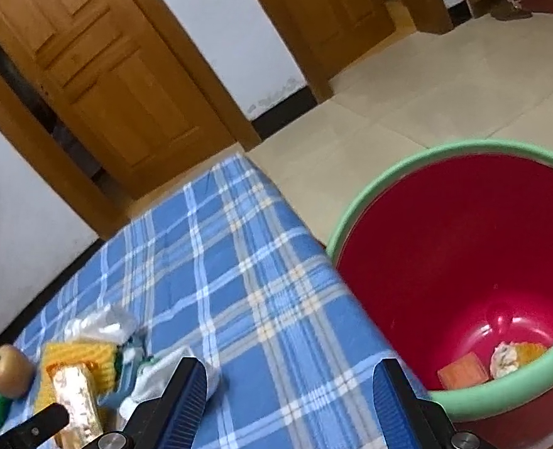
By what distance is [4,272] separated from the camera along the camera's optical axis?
72.06 inches

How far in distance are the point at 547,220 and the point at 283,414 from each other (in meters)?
0.285

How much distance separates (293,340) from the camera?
251 mm

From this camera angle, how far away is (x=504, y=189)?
0.317 metres

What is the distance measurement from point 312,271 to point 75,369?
0.708 ft

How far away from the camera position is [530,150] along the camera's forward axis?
0.270m

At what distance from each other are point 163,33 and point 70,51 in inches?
23.00

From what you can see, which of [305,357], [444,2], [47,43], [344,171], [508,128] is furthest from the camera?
[444,2]

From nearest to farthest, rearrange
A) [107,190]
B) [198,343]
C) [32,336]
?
[198,343]
[32,336]
[107,190]

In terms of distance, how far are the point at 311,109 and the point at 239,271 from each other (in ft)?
5.762

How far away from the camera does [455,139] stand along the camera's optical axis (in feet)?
3.965

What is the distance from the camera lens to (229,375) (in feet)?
0.838

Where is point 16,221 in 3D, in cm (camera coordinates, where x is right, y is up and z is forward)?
(-138.1, 5.1, 173.8)

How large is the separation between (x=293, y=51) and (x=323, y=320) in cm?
180.5

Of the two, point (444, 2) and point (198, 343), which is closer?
point (198, 343)

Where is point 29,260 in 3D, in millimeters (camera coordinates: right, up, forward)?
(-1384, -163, 1858)

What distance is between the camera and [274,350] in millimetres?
252

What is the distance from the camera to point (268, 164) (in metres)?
1.758

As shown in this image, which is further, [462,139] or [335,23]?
[335,23]

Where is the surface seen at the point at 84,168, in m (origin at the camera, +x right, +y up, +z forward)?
(-1.291, 0.402, 2.386)

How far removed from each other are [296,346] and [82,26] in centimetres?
209.8

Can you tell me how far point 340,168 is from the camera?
1.429 meters

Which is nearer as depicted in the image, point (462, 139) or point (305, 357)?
point (305, 357)
